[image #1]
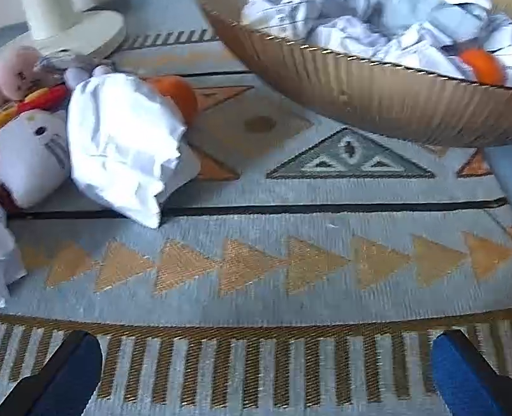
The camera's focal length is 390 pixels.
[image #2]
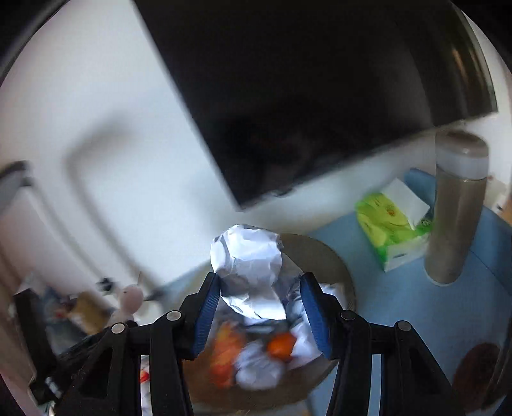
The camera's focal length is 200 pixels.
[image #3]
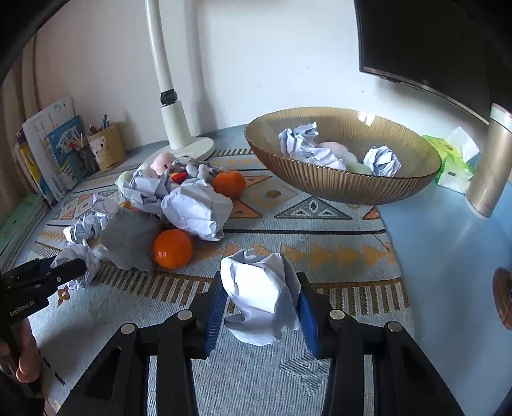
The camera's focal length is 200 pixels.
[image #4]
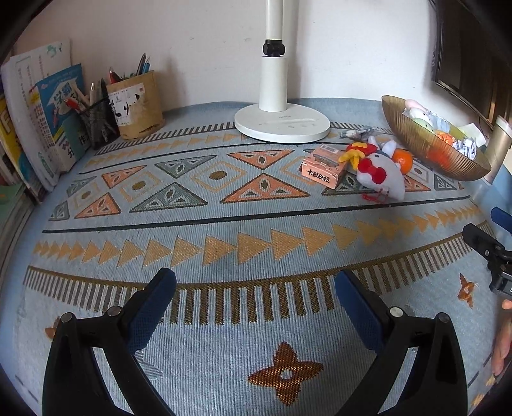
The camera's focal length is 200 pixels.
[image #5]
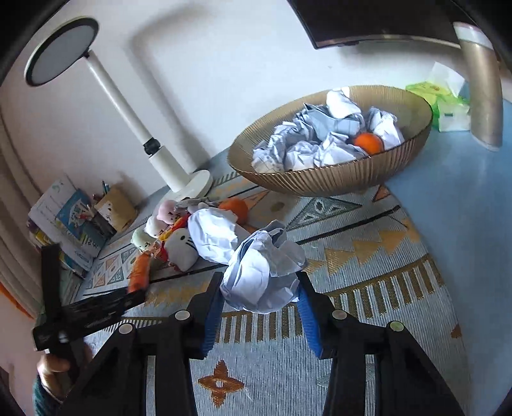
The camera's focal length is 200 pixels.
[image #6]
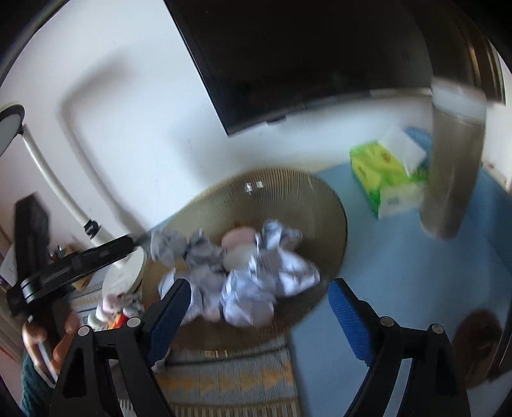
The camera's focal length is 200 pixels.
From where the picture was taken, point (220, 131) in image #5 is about 38.1 cm away.
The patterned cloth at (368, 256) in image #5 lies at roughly 14.0 cm from the camera.
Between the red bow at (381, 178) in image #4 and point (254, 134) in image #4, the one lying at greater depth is point (254, 134) in image #4.
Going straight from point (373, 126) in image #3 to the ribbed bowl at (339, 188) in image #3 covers 22.5 cm.
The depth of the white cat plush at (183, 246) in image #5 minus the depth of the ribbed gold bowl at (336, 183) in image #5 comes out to 7.5 cm.
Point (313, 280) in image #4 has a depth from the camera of 12.6 cm.
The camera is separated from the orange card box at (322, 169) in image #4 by 18.2 cm.
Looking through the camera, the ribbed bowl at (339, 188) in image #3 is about 15.2 cm away.
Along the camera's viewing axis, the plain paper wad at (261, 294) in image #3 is 9.0 cm out.
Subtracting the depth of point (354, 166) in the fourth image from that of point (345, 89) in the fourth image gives 14.6 cm.
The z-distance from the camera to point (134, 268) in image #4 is 13.3 cm.
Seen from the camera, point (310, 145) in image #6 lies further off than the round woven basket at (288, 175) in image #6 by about 6.4 cm.
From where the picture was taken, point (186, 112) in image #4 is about 34.4 cm away.
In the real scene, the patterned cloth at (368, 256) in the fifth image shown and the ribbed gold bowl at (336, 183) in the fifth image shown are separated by 6.4 cm, point to point.
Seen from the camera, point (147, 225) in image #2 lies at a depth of 33.2 cm.
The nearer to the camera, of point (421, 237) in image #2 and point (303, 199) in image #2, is point (421, 237) in image #2.
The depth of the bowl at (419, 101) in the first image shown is 12.8 cm.
